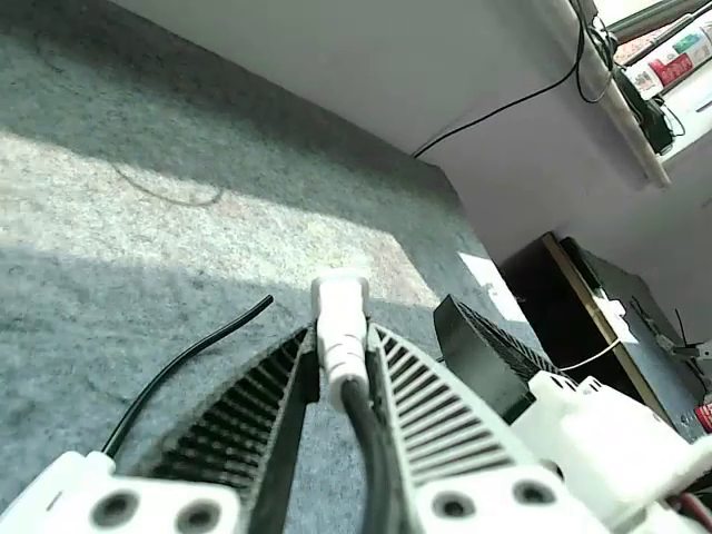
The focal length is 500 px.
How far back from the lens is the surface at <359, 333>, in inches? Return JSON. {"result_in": 4.9}
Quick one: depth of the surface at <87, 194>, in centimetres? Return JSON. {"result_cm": 27.4}
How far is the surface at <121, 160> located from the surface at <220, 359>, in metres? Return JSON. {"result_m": 0.141}
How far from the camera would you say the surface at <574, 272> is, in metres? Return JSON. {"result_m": 1.204}
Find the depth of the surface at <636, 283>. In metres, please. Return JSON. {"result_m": 1.679}
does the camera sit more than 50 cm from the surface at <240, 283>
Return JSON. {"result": false}
